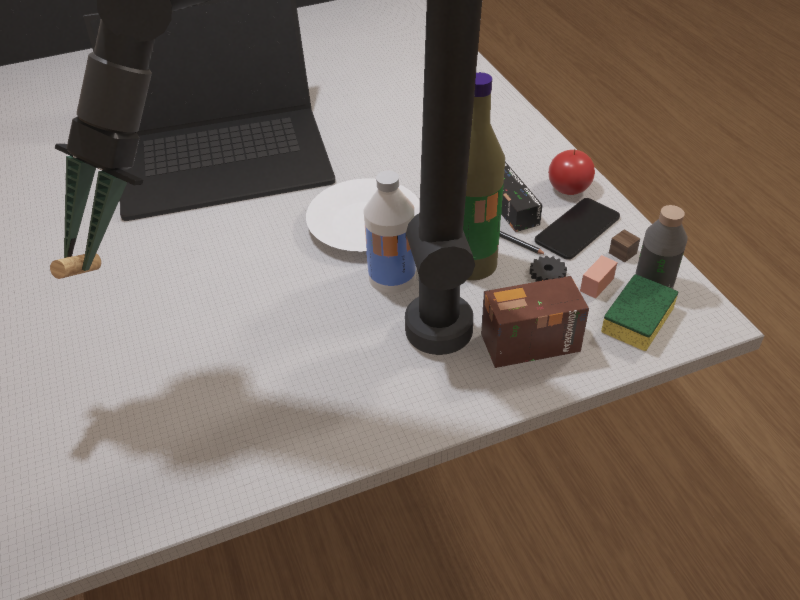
The camera is separated from the point at 756,265 by 209 cm.
Of the cylinder near 72,266 and the laptop near 224,111, the one sitting further away is the laptop.
From the look of it, the box near 533,321 is 98 cm from the camera.
